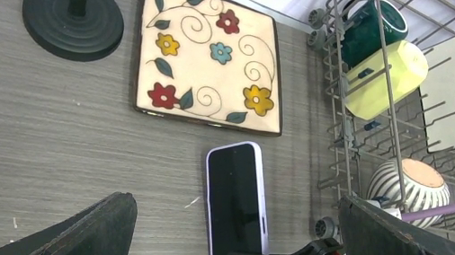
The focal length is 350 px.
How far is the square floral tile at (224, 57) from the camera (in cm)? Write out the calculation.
Real span ~ 20.6 cm
Opposite edges: (139, 43), (278, 67)
Apparent span = sqrt((278 - 139)**2 + (67 - 43)**2) = 141 px
Distance from the camera = focal length * real span / apparent span = 350 * 20.6 / 141 = 51.1 cm
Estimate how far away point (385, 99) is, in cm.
51.3
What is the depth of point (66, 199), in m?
0.368
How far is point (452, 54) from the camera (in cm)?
62.4
